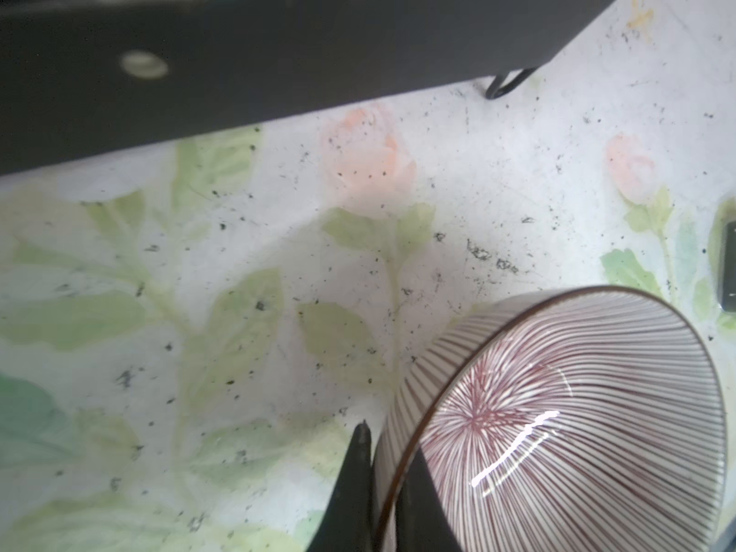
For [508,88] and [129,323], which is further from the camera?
[508,88]

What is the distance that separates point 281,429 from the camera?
13.2 cm

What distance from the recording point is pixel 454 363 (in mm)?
70

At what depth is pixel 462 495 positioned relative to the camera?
0.381ft

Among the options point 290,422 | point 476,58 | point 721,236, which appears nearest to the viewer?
point 476,58

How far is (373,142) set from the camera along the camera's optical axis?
5.59 inches

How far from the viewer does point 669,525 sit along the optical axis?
9.9 cm

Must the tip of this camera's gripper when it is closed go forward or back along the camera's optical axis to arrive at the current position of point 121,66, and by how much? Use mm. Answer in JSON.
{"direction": "back", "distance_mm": 25}

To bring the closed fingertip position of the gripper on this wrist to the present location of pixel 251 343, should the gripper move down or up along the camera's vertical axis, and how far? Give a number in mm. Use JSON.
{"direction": "up", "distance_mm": 22}

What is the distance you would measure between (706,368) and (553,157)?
0.113m

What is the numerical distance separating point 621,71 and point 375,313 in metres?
0.201

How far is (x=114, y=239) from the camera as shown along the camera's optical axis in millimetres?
121

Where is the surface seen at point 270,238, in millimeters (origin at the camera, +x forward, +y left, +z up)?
(132, 41, 15)

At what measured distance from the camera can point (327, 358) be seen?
0.136m

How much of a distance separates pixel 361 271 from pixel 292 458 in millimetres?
78

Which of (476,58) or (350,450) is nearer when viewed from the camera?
(350,450)

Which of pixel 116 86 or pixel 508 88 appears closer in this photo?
pixel 116 86

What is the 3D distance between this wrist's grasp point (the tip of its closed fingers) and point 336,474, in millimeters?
54

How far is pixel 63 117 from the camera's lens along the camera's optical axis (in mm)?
79

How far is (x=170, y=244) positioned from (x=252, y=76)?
71mm

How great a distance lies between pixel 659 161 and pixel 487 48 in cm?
15.3

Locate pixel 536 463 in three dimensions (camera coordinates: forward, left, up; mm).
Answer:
(120, -66, -68)

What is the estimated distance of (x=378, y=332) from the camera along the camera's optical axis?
141 millimetres

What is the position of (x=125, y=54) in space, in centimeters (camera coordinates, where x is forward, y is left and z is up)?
(6.8, 5.2, 4.4)

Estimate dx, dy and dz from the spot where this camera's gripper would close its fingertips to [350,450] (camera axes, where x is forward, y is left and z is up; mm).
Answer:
(-13, 9, 6)

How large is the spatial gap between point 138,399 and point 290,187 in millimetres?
95

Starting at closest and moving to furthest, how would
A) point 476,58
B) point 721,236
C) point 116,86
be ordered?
point 116,86 → point 476,58 → point 721,236
